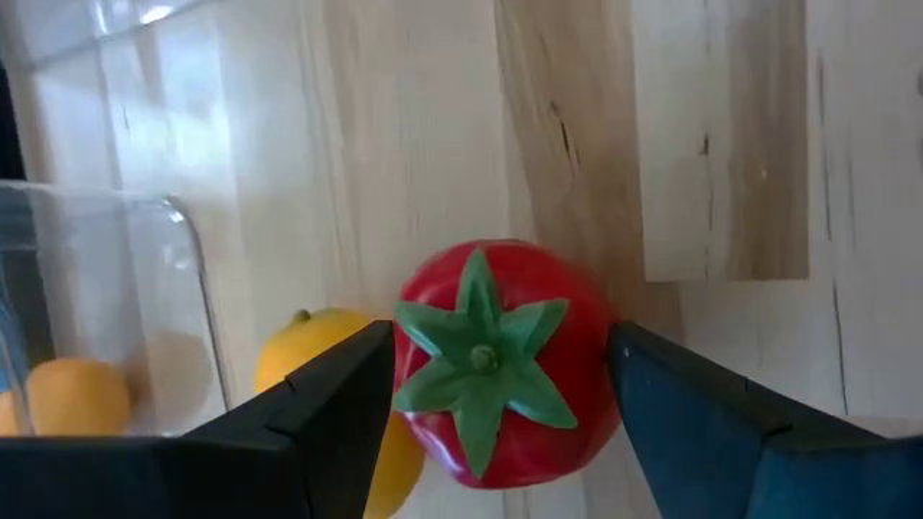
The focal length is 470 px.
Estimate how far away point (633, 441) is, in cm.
9.4
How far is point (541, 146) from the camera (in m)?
0.156
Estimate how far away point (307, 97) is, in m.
0.193
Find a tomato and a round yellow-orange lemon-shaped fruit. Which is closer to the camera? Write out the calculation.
Tomato: at (505, 398), depth: about 10.2 cm
Round yellow-orange lemon-shaped fruit: at (315, 330), depth: about 15.9 cm
Depths: 10.2 < 15.9
Closer: tomato
